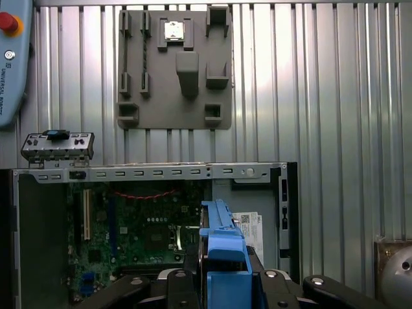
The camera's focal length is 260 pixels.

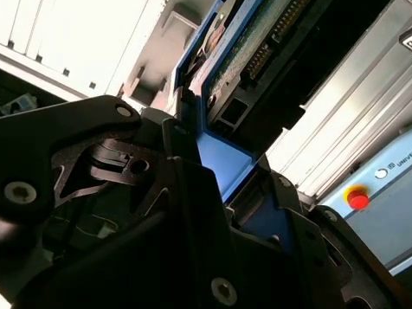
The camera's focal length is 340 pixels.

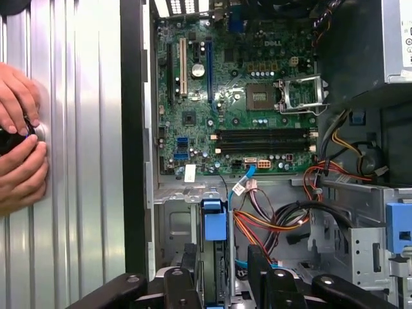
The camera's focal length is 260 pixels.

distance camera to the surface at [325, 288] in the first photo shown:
100 mm
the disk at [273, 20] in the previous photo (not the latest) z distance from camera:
118 mm
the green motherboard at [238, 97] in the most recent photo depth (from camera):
390 mm
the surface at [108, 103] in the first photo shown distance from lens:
475 mm
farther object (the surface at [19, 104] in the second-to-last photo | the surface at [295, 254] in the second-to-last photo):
the surface at [19, 104] in the second-to-last photo
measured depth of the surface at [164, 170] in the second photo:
100 mm
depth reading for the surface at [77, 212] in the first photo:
444 mm
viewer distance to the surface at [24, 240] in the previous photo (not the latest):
65 mm
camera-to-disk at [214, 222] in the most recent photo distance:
251 mm
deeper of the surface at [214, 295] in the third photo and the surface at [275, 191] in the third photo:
the surface at [275, 191] in the third photo
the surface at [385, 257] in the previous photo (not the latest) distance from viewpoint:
620 mm
